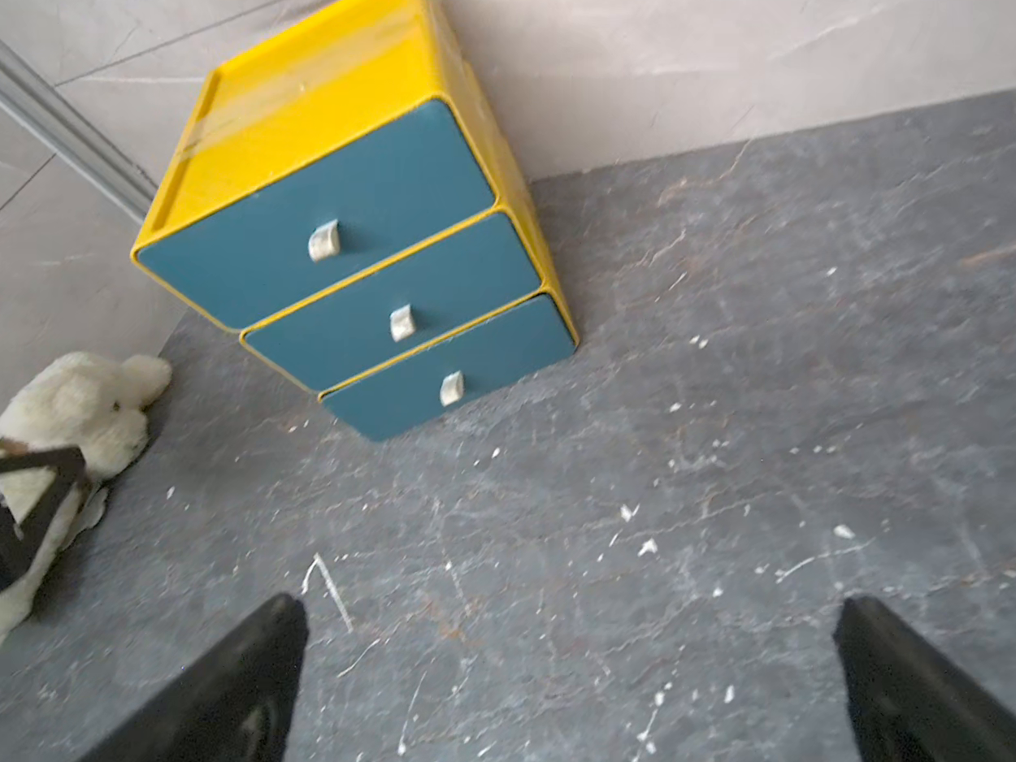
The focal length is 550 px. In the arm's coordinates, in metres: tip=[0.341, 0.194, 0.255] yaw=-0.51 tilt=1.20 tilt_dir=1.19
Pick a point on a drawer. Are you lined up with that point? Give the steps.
Drawer: pixel (471, 274)
Where the gripper would land, going straight down: (738, 747)
Gap right in the picture ≈ -0.118 m
Gap up in the picture ≈ 0.223 m
Picture right, in the arm's axes = (cos(yaw), sin(yaw)) = (cos(-0.51), sin(-0.51)) = (0.873, -0.488)
Picture up, in the arm's axes = (-sin(yaw), cos(yaw)) = (0.488, 0.873)
Move = gap right × picture right + gap up × picture up = -0.118 × (0.873, -0.488) + 0.223 × (0.488, 0.873) = (0.006, 0.252) m
Target = tip + move = (0.341, 0.194) + (0.006, 0.252) = (0.347, 0.446) m
Distance to move = √(0.006² + 0.252²) = 0.252 m
Lined up (within 0.02 m)? 0.252 ≥ 0.02, so no
